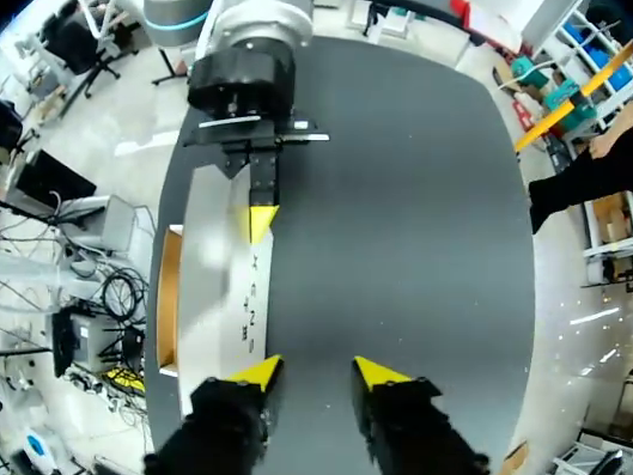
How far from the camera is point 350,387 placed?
0.296m

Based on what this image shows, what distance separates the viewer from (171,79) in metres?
1.378

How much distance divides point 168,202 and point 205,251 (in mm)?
271

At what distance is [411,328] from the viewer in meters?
0.321

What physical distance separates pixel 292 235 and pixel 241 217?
155 mm

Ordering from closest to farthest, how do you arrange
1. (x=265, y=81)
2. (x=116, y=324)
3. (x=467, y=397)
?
(x=265, y=81) < (x=467, y=397) < (x=116, y=324)

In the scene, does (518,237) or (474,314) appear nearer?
(474,314)

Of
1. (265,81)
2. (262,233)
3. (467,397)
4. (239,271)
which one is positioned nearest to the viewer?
(265,81)

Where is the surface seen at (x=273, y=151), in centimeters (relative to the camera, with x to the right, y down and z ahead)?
(-3.7, -7.5, 20.7)

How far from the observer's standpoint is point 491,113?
453mm

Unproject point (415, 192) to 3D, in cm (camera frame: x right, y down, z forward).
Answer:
(15.7, -7.5, 37.4)

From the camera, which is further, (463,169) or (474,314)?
(463,169)

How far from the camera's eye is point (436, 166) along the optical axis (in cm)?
39.0

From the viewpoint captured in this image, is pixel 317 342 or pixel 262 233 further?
pixel 317 342

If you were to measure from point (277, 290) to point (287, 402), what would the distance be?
158 millimetres

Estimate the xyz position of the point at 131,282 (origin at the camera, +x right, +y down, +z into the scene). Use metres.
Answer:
(-0.838, 0.183, 0.892)

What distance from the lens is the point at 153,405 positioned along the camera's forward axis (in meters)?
0.264

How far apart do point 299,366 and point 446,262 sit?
10.45 inches

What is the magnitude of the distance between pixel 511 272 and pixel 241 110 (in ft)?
1.572

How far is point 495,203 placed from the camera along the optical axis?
385 mm

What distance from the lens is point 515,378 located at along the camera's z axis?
0.304 meters

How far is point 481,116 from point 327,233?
47.6cm

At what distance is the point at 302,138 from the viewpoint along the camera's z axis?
21.1 cm
